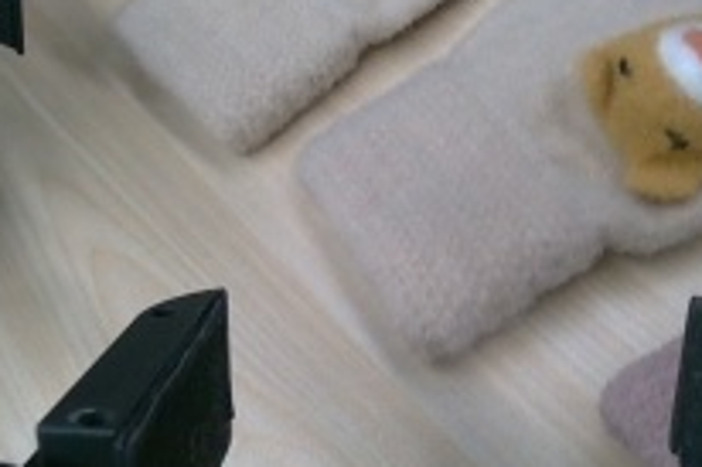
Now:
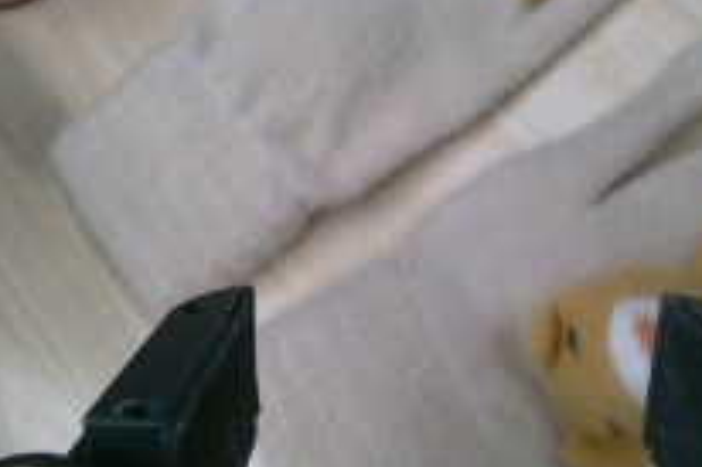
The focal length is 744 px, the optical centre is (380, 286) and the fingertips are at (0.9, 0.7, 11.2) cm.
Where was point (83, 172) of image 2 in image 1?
[146, 30]
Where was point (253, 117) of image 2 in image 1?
out of view
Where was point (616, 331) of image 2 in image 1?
[665, 45]
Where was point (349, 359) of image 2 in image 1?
[410, 138]
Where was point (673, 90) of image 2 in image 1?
out of view
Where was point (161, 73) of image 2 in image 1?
out of view
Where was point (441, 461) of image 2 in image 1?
[509, 199]
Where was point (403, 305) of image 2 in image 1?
[458, 89]
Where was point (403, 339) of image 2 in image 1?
[461, 115]
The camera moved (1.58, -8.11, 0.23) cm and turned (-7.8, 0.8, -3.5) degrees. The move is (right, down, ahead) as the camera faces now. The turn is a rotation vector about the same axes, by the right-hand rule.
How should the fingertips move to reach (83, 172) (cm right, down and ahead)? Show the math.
In image 1: (146, 30)
Lens distortion: small
With the camera's turn undone = (146, 30) rotated by (7.8, -0.8, 3.5) degrees = (140, -107)
Shift in y = -107 - 172 = -279 px
Pixels from centre = -107 - 286 = -393 px
Depth = (focal length * move down - pixels from centre * move ahead) / shift = (744 * (-8.11) - (-393) * 0.23) / (-279) = (-6033.84 - (-90.39)) / (-279) = -5943.45 / (-279) = 21.3 cm
Right of the camera = (x - centre x) * depth / focal length = (83 - 380) * 21.3 / 744 = -8.5 cm
Down from the camera = (y - centre y) * depth / focal length = (172 - 286) * 21.3 / 744 = -3.3 cm
Offset = (right, down, depth) - fingertips = (-8.5, -3.3, 21.3) - (0.9, 0.7, 11.2) = (-9.4, -4.0, 10.1) cm
Would closing now pinch that exact spot? no
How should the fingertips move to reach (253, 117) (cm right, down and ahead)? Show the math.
In image 1: out of view, so can't triangulate
Depth ≈ 20.9 cm
Right of the camera = (x - centre x) * depth / focal length = (253 - 380) * 20.9 / 744 = -3.6 cm
Down from the camera = (y - centre y) * depth / focal length = (117 - 286) * 20.9 / 744 = -4.7 cm
Offset = (right, down, depth) - fingertips = (-3.6, -4.7, 20.9) - (0.9, 0.7, 11.2) = (-4.5, -5.4, 9.7) cm
Would closing now pinch that exact spot? no
